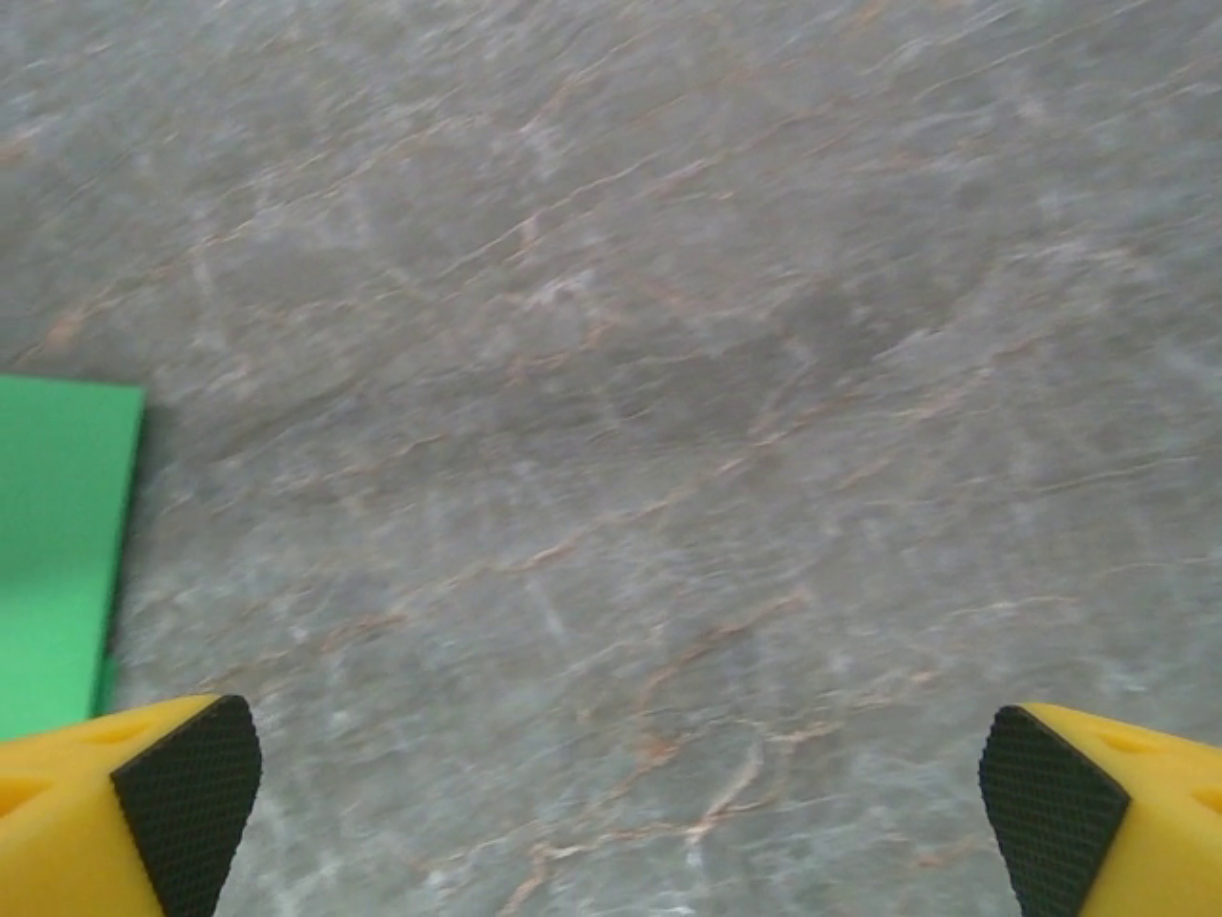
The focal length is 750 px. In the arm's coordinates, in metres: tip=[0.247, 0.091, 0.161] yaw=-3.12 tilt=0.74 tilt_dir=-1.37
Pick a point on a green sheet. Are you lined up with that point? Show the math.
Green sheet: at (69, 434)
Spot straight below the gripper: (696, 686)
Error right in the picture ≈ -0.234 m
Error up in the picture ≈ 0.090 m
Picture right, in the arm's axes = (cos(yaw), sin(yaw)) = (cos(-3.12), sin(-3.12)) = (-1.000, -0.022)
Picture up, in the arm's axes = (-sin(yaw), cos(yaw)) = (0.022, -1.000)
Move = error right · picture right + error up · picture up = -0.234 · (-1.000, -0.022) + 0.090 · (0.022, -1.000) = (0.236, -0.085) m
Target = tip + move = (0.247, 0.091) + (0.236, -0.085) = (0.483, 0.006) m
Distance to move = √(0.236² + (-0.085)²) = 0.251 m
Lined up (within 0.02 m)? 0.251 ≥ 0.02, so no
